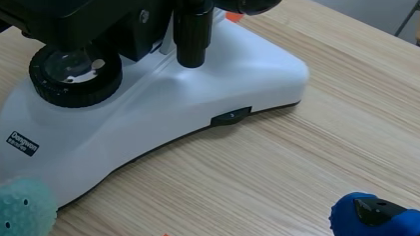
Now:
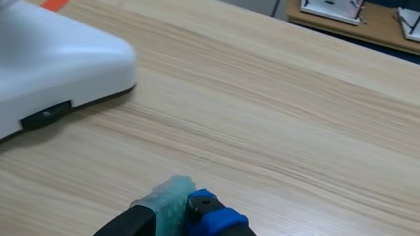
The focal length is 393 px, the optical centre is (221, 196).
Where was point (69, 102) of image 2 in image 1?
[250, 108]
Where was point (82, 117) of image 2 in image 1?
[253, 121]
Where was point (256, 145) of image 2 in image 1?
[402, 169]
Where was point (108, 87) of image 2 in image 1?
[281, 99]
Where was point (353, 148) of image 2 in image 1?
out of view
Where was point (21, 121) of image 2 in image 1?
[212, 119]
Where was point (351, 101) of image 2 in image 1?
out of view
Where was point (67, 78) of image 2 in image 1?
[255, 88]
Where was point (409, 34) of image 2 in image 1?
out of view
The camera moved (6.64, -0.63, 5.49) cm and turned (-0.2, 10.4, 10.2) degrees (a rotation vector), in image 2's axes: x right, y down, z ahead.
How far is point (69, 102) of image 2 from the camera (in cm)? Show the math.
Same point in image 1: (250, 108)
Lens distortion: small
Without the rotation = (250, 108) rotated by (0.2, -10.4, -10.2) degrees = (162, 109)
Disparity in x = 162 − 69 = 93 px
Pixels from centre = 162 − 221 = -59 px
Depth = (focal length × move right − pixels from centre × move ahead) / disparity = (393 × 6.64 − (-59) × 5.49) / 93 = (2609.52 − (-323.91)) / 93 = 2933.43 / 93 = 31.5 cm
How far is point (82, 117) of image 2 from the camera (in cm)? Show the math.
Same point in image 1: (253, 121)
Lens distortion: small
Without the rotation = (253, 121) rotated by (0.2, -10.4, -10.2) degrees = (168, 121)
Disparity in x = 168 − 82 = 86 px
Pixels from centre = 168 − 221 = -53 px
Depth = (focal length × move right − pixels from centre × move ahead) / disparity = (393 × 6.64 − (-53) × 5.49) / 86 = (2609.52 − (-290.97)) / 86 = 2900.49 / 86 = 33.7 cm
